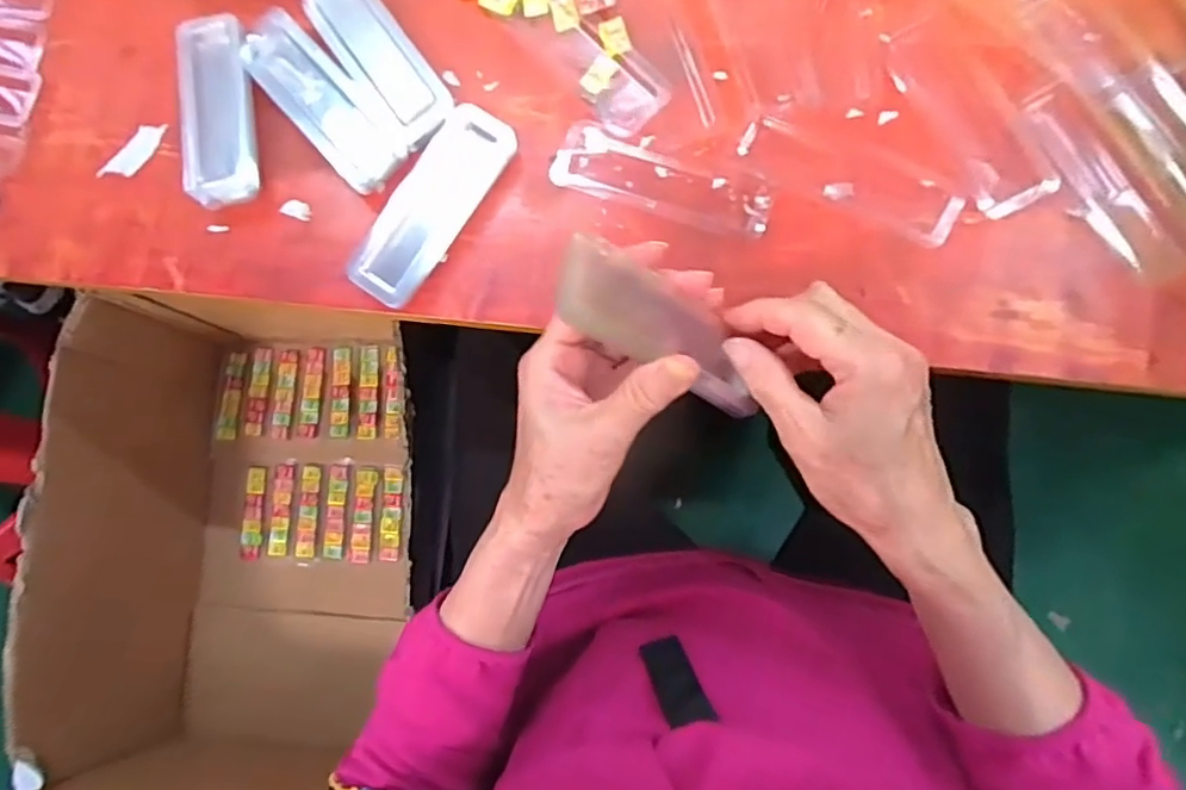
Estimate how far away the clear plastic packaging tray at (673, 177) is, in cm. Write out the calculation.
Edge pixels: (557, 150), (769, 213)
True span ≈ 14.2 cm
Span in the image = sqrt((769 - 557)^2 + (213 - 150)^2) = 221 px
Focal length ≈ 690 px
Depth = focal length * true span / span in the image = 690 * 14.2 / 221 = 44.3 cm
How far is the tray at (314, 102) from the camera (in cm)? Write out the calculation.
Edge pixels: (254, 26), (389, 176)
True span ≈ 14.2 cm
Span in the image = sqrt((389 - 254)^2 + (176 - 26)^2) = 202 px
Depth = focal length * true span / span in the image = 690 * 14.2 / 202 = 48.5 cm
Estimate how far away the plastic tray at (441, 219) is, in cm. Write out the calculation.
Edge pixels: (493, 115), (371, 297)
True span ≈ 14.6 cm
Span in the image = sqrt((493 - 371)^2 + (297 - 115)^2) = 219 px
Depth = focal length * true span / span in the image = 690 * 14.6 / 219 = 46.0 cm
